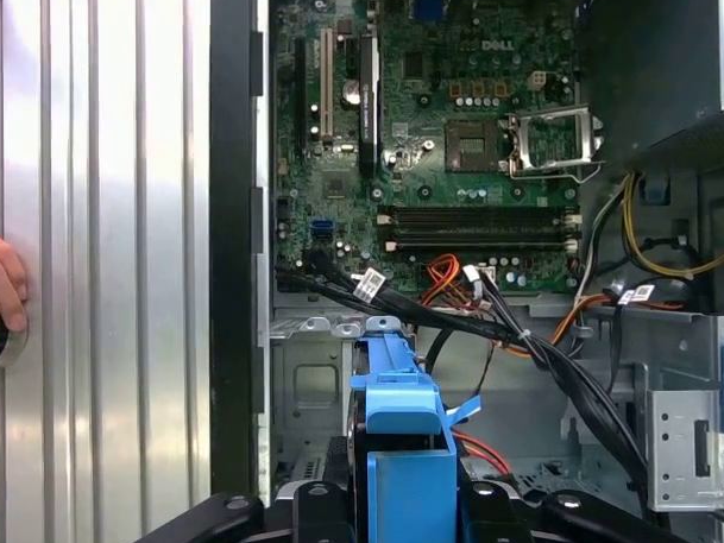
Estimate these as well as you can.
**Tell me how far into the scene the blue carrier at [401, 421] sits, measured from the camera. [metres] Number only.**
0.12

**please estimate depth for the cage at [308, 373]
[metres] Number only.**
0.39

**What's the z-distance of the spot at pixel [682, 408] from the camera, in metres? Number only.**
0.23

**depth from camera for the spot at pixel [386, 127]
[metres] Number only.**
0.38

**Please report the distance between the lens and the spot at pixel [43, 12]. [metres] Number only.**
0.40

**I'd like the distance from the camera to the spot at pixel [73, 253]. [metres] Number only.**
0.39

